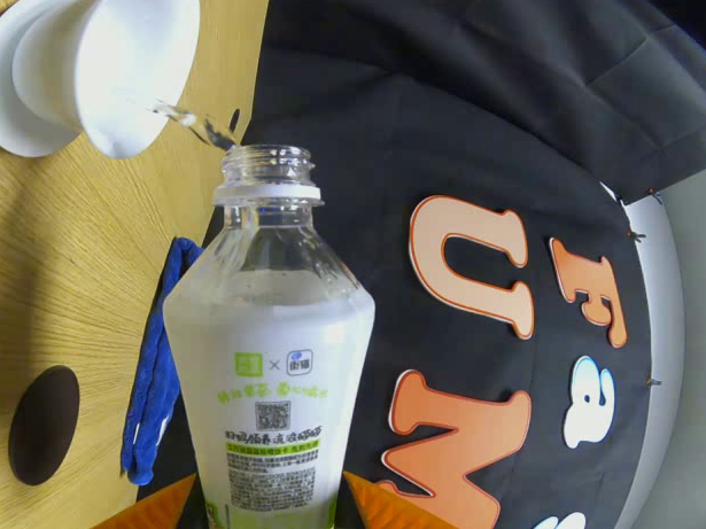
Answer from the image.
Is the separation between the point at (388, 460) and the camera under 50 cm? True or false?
true
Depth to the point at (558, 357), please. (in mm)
513 mm
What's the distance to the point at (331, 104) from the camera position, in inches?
22.9 in
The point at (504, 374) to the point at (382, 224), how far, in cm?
29.0 cm
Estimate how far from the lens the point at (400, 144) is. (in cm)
58.1 cm
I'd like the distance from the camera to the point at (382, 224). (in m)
0.503 m
